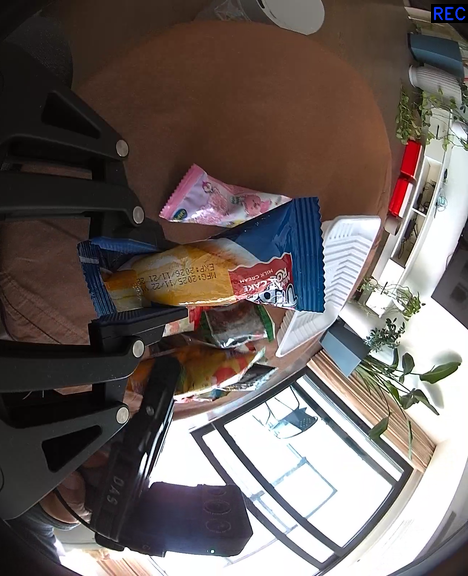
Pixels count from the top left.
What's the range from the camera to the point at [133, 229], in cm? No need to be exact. ~7 centimetres
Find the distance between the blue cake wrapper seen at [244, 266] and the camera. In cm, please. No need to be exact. ~10 centimetres
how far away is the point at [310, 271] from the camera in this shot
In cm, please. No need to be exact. ~11 centimetres
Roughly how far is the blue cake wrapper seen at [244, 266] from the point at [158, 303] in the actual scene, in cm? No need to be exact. ~4 centimetres
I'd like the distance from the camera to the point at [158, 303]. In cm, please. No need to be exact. ~10 centimetres
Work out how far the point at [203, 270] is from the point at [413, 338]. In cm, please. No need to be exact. ~292 centimetres
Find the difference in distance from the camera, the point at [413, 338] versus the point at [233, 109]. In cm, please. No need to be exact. ~185 centimetres
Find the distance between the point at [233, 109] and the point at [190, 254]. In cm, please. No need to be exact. ~14 centimetres
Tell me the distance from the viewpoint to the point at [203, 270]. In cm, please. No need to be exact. ~10 centimetres
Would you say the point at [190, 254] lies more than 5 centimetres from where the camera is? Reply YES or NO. YES
